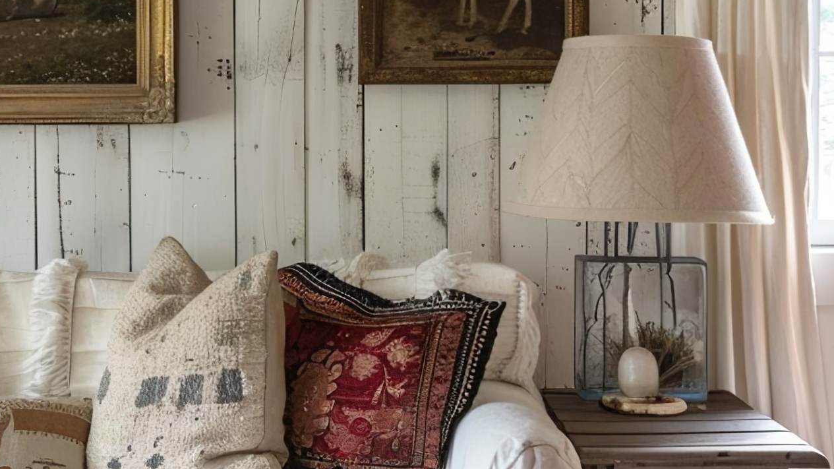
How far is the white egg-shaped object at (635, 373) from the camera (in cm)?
239.6
